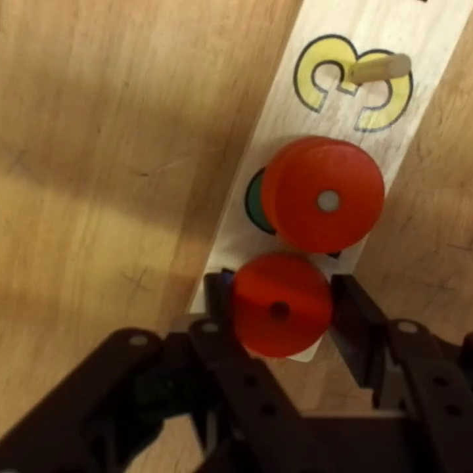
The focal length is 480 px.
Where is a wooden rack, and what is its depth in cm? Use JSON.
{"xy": [284, 124], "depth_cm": 16.9}
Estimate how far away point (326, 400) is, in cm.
21.0
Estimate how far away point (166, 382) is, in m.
0.116
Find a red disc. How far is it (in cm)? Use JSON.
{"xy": [299, 308], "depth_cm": 16.1}
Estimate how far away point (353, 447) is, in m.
0.088
